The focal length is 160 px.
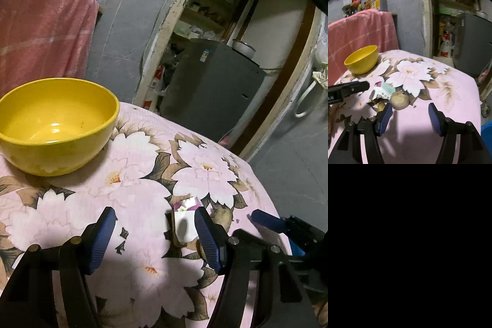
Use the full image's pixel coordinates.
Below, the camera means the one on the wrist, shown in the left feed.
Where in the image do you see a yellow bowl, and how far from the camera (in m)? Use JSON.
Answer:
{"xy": [54, 123], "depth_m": 0.163}

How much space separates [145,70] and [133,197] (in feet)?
1.63

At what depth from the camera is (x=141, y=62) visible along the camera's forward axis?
0.46 metres

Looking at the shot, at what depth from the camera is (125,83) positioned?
0.50m

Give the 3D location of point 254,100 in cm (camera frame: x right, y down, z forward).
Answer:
(71.5, -50.4, 99.2)

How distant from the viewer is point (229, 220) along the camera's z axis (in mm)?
174

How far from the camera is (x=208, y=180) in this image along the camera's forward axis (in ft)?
0.64

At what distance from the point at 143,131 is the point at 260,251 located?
182mm

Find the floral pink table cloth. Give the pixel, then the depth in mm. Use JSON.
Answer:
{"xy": [137, 176], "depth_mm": 166}

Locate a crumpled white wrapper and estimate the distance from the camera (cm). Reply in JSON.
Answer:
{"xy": [185, 217], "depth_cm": 13.6}

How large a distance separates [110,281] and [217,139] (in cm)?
126.9

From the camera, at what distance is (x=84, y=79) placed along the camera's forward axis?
1.458 feet

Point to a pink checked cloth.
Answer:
(13, 45)

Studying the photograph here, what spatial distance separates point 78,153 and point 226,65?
1038mm

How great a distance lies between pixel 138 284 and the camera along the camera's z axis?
0.09m

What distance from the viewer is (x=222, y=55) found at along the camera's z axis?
0.73 metres

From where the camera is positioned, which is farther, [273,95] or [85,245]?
[273,95]

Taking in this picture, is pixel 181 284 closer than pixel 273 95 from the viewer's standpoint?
Yes

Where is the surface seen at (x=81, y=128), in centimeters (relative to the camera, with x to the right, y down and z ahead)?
(-10.8, -4.8, 18.0)

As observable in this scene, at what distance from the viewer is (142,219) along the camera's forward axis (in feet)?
0.46

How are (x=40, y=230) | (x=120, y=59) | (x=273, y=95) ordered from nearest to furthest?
(x=40, y=230) → (x=120, y=59) → (x=273, y=95)
